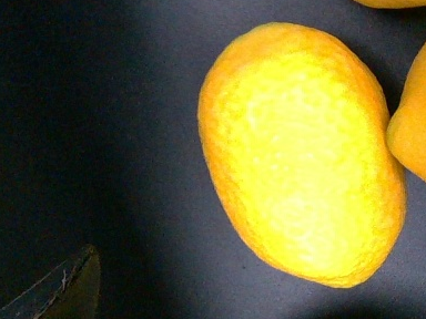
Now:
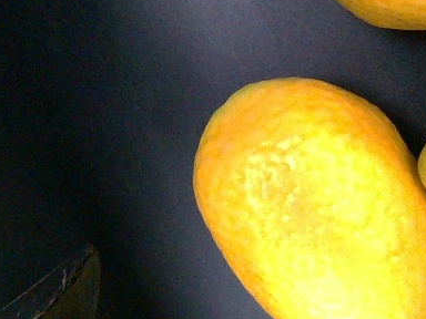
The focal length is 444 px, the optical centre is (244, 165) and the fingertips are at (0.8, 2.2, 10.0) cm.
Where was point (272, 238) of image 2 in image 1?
[260, 167]
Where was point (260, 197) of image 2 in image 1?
[255, 127]
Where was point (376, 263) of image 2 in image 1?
[339, 196]
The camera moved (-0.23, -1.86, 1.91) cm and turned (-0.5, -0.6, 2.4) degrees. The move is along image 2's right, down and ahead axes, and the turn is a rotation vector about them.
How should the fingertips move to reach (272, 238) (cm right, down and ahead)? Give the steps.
Same point in image 1: (260, 167)
Lens distortion: small
Corrected for the turn = (260, 167) rotated by (0.5, 0.6, -2.4) degrees = (265, 162)
Shift in y = 162 - 238 = -76 px
Pixels from centre = 162 - 165 = -3 px
Depth = (focal length * move down - pixels from centre * move ahead) / shift = (444 * (-1.86) - (-3) * 1.91) / (-76) = (-825.84 - (-5.73)) / (-76) = -820.11 / (-76) = 10.8 cm
Right of the camera = (x - centre x) * depth / focal length = (272 - 244) * 10.8 / 444 = 0.7 cm
Down from the camera = (y - centre y) * depth / focal length = (238 - 165) * 10.8 / 444 = 1.8 cm
From the fingertips = (right, down, depth) - fingertips = (0.7, 1.8, 10.8) - (0.8, 2.2, 10.0) = (-0.1, -0.4, 0.8) cm
Is that point where the fingertips would close? maybe
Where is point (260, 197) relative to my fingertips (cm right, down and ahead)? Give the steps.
Same point in image 1: (255, 127)
Lens distortion: small
Corrected for the turn = (255, 127) rotated by (0.5, 0.6, -2.4) degrees = (258, 123)
Shift in y = 123 - 197 = -74 px
Pixels from centre = 123 - 165 = -42 px
Depth = (focal length * move down - pixels from centre * move ahead) / shift = (444 * (-1.86) - (-42) * 1.91) / (-74) = (-825.84 - (-80.22)) / (-74) = -745.62 / (-74) = 10.1 cm
Right of the camera = (x - centre x) * depth / focal length = (260 - 244) * 10.1 / 444 = 0.4 cm
Down from the camera = (y - centre y) * depth / focal length = (197 - 165) * 10.1 / 444 = 0.7 cm
From the fingertips = (right, down, depth) - fingertips = (0.4, 0.7, 10.1) - (0.8, 2.2, 10.0) = (-0.4, -1.5, 0.1) cm
Is that point where the fingertips would close? maybe
